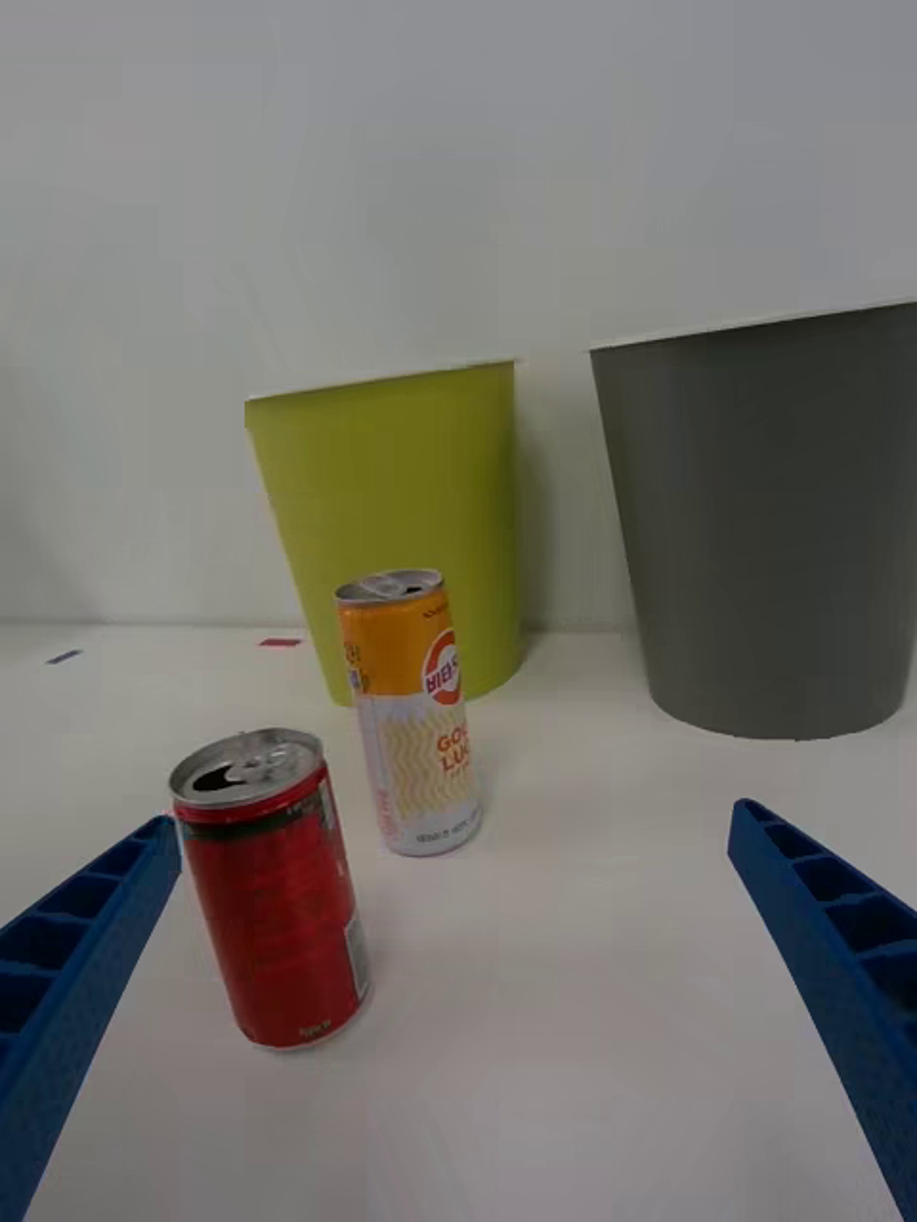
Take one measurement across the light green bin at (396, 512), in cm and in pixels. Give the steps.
Actual span ≈ 16.5 cm
Edges: (287, 559), (516, 525)
Span in the image = √((516 - 287)² + (559 - 525)²) = 232 px
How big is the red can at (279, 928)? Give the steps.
Actual span ≈ 11.3 cm
Edges: (238, 733), (305, 1047)
Span in the image = √((305 - 238)² + (1047 - 733)²) = 321 px
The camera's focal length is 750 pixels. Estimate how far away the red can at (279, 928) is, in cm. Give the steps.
Distance from the camera = focal length × actual span / span in the image = 750 × 11.3 / 321 = 26.4 cm
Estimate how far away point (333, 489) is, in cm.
47.9
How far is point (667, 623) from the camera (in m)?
0.45
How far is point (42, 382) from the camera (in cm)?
76.8
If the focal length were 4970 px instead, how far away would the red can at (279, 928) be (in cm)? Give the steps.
Distance from the camera = focal length × actual span / span in the image = 4970 × 11.3 / 321 = 175.0 cm
